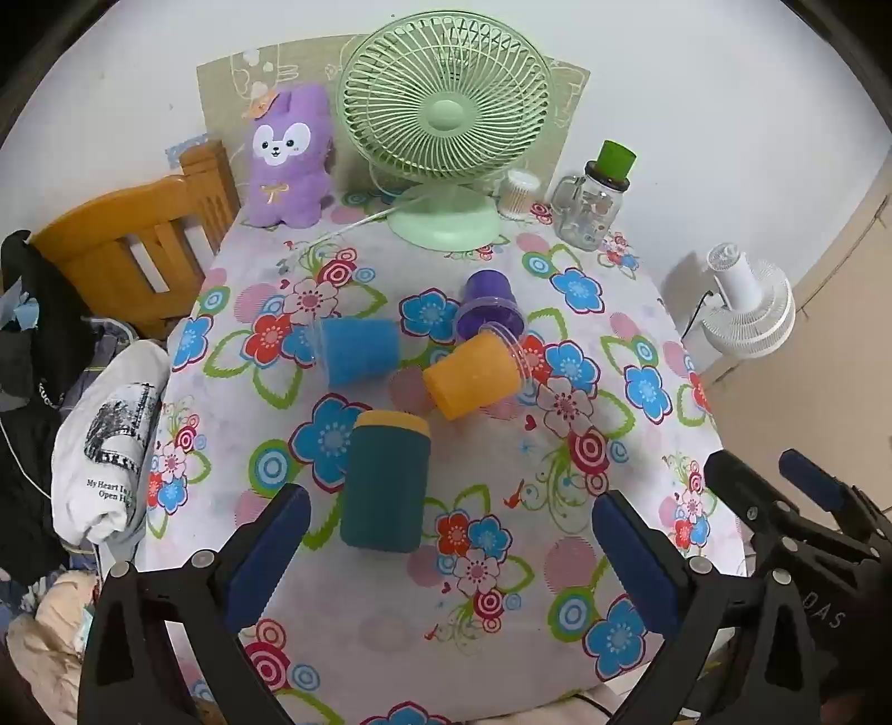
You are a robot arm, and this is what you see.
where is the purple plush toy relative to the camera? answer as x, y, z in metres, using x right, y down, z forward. (-0.214, -0.344, 0.340)
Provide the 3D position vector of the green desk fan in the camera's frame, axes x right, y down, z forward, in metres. (-0.004, -0.265, 0.227)
